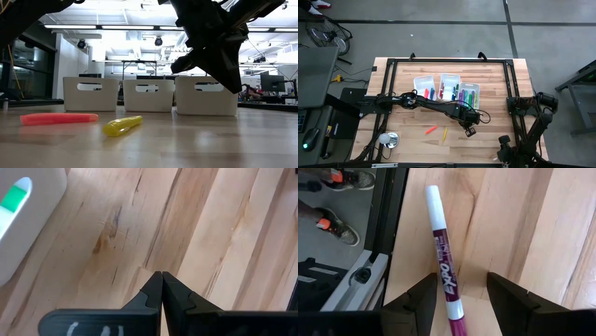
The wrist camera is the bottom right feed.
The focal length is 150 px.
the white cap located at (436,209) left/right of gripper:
left
